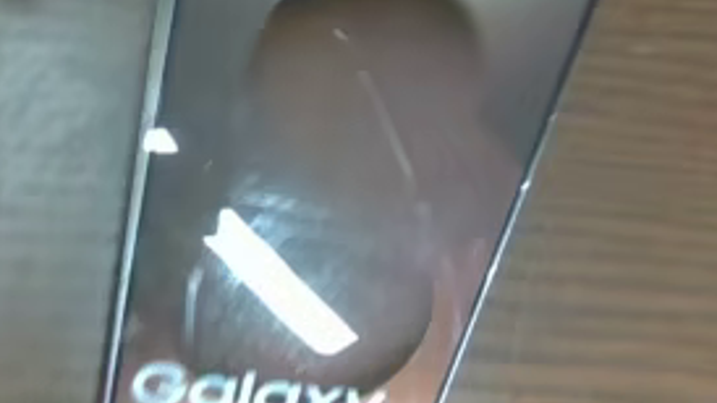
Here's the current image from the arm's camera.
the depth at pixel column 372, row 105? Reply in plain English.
Approximately 163 mm.
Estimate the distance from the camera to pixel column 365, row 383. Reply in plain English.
Maybe 197 mm.
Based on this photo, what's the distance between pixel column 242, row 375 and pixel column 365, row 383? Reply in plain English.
About 28 mm, straight-line.
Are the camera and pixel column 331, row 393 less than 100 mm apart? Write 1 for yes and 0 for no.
0
